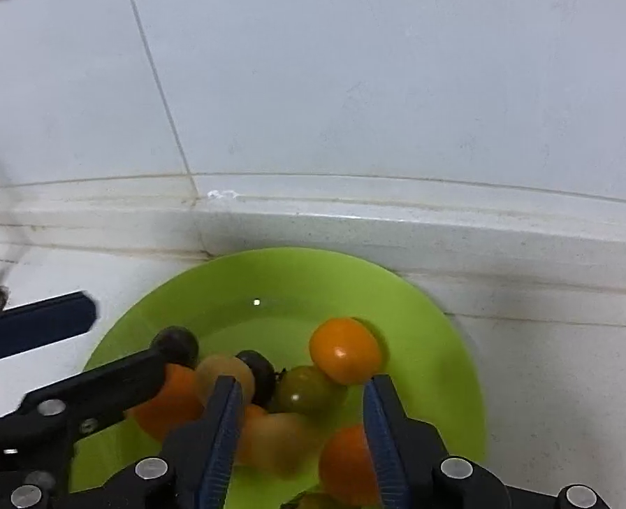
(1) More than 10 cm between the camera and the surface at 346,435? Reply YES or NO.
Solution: YES
